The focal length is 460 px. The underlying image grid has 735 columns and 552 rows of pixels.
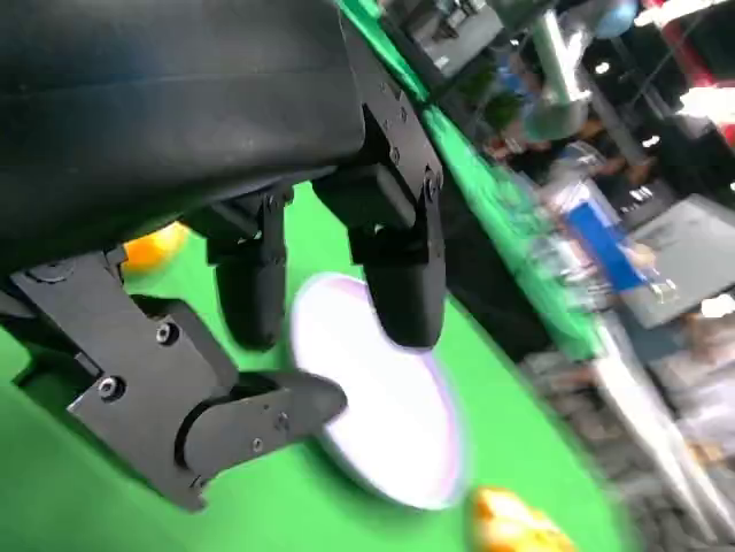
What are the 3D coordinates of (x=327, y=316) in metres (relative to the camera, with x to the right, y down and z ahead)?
(-0.038, 0.033, 0.380)

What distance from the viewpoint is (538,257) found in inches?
42.80

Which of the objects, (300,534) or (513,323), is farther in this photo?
(513,323)

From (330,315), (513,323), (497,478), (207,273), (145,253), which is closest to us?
(145,253)

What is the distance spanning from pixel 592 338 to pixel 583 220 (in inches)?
11.44

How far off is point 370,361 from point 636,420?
43.56 inches

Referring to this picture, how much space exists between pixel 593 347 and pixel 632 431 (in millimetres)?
280

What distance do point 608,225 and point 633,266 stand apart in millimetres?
112

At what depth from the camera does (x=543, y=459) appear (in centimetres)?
59.2

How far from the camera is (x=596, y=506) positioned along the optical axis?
0.645m

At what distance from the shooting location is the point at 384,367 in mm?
403

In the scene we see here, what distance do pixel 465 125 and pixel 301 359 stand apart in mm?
1202

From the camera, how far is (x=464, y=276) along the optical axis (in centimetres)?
112.3

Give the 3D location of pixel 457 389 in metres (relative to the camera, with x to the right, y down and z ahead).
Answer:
(0.095, 0.127, 0.513)

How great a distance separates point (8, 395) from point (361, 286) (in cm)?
29.2

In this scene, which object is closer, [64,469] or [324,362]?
[64,469]

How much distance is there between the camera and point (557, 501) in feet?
1.784

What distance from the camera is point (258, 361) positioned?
295 millimetres

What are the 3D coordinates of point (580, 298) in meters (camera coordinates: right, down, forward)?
(0.518, 0.052, 1.129)

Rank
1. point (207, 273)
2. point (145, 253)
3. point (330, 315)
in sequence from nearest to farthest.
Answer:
1. point (145, 253)
2. point (207, 273)
3. point (330, 315)

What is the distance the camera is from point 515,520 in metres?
0.371

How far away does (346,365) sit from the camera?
36.0 centimetres
